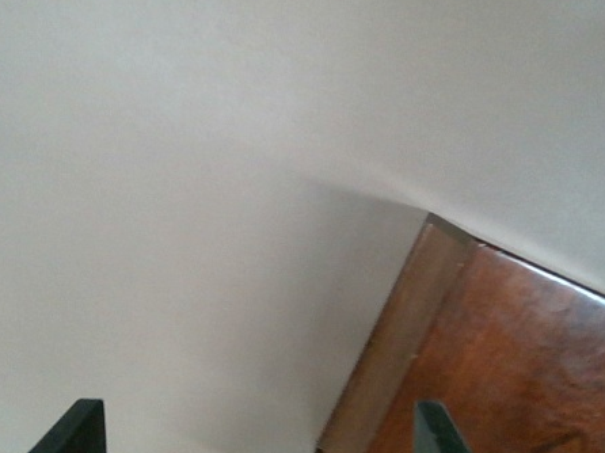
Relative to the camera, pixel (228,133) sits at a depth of 65 centimetres.
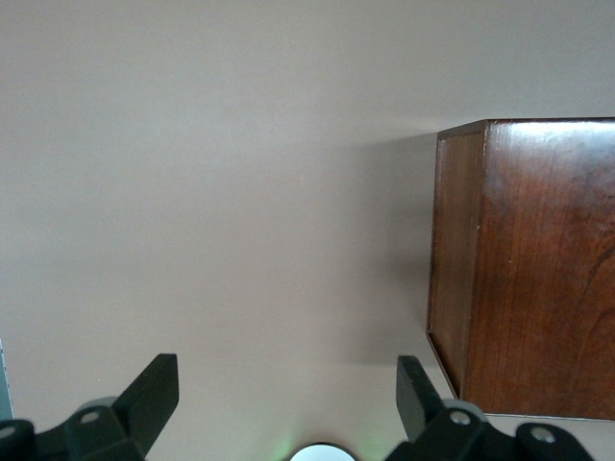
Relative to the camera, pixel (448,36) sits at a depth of 56 centimetres.
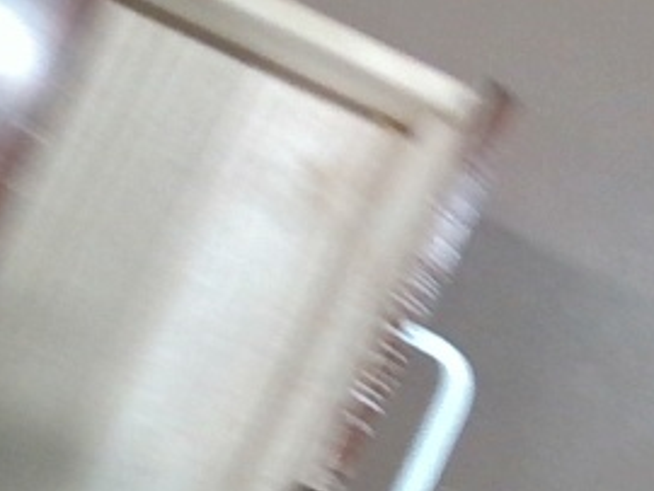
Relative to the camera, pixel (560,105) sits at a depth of 49 centimetres.
